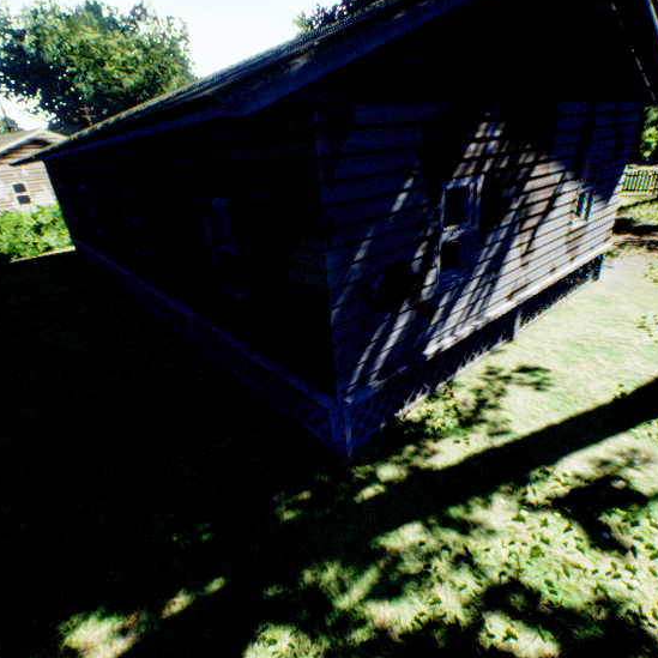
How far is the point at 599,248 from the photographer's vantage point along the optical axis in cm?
1030

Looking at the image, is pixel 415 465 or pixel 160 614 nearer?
pixel 160 614

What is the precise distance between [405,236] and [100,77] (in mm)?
77539

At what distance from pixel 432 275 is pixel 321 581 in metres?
4.14

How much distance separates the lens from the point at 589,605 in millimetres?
3646

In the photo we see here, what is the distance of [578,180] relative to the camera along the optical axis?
817 centimetres

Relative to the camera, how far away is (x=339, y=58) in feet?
10.0

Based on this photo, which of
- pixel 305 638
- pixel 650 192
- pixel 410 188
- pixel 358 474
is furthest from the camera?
pixel 650 192

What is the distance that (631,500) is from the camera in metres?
4.61

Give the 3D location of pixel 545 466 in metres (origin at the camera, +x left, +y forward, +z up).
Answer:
(-2.94, 5.19, -1.87)

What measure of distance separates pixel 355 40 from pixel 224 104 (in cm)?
133

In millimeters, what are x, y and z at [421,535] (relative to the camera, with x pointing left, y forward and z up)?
(-1076, 4431, -2389)

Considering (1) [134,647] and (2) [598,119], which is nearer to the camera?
(1) [134,647]

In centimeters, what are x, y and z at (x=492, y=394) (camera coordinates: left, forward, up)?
(-286, 670, -115)

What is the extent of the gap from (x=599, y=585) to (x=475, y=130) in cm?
554

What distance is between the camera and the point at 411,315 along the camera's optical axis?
5.60 metres

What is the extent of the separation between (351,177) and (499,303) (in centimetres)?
457

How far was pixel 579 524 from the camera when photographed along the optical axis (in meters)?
4.40

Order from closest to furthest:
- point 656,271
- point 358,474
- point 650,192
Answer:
1. point 358,474
2. point 656,271
3. point 650,192

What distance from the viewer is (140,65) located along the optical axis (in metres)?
66.7

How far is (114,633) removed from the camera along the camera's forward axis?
3.74 meters

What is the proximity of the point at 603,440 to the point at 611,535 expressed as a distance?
167 centimetres

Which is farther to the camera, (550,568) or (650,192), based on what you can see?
(650,192)
